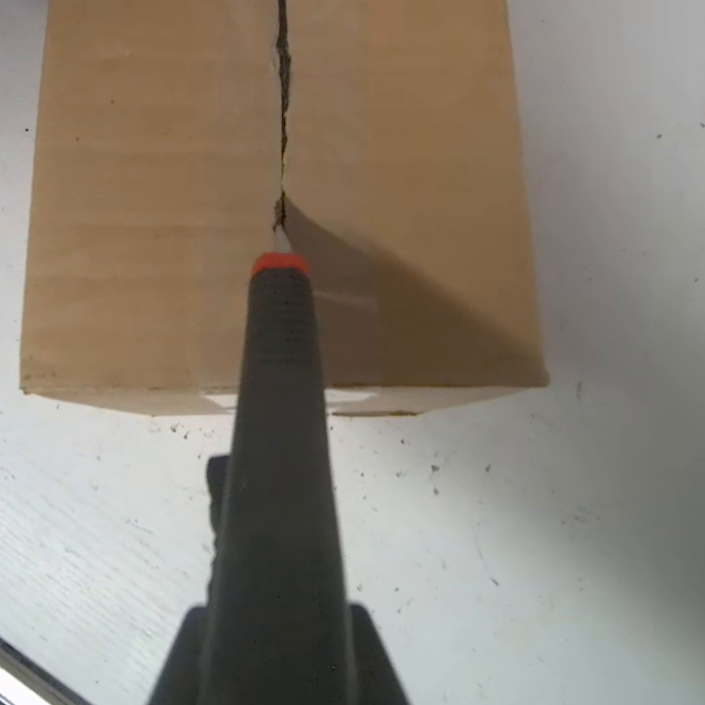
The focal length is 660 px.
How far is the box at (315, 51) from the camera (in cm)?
18.5
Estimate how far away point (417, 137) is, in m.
0.177
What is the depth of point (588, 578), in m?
0.302
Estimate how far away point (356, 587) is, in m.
0.302
